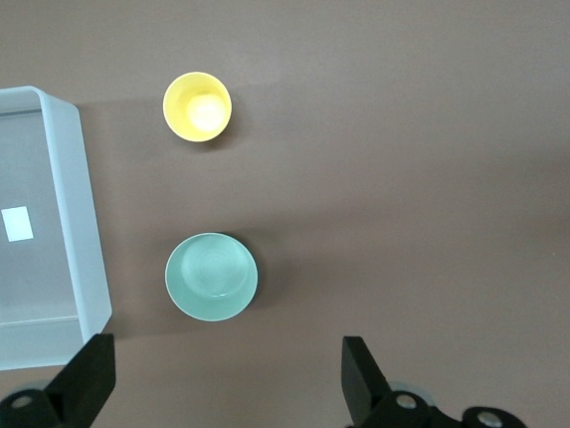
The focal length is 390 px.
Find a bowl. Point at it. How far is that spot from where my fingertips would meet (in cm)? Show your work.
Where the fingertips would meet: at (230, 342), depth ≈ 16.4 cm
Bowl: at (210, 269), depth ≈ 53.1 cm
Forward = object depth - fingertip depth = 53.1 - 16.4 = 36.7 cm
Right of the fingertips ≈ -5.1 cm
Down from the fingertips ≈ 3.8 cm
Distance = √(forward² + right² + down²) = √(36.7² + (-5.1)² + 3.8²) = 37.2 cm
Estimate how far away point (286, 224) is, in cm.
52.6
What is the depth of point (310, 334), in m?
0.550
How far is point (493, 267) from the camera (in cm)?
53.4
